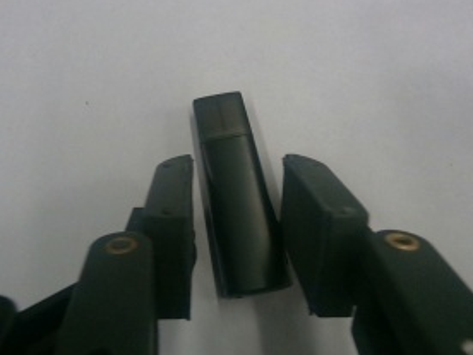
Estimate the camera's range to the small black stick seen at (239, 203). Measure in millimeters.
Around 96 millimeters.
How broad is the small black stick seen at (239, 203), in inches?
0.7 inches or so.
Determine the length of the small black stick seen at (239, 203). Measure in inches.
Probably 2.4 inches.
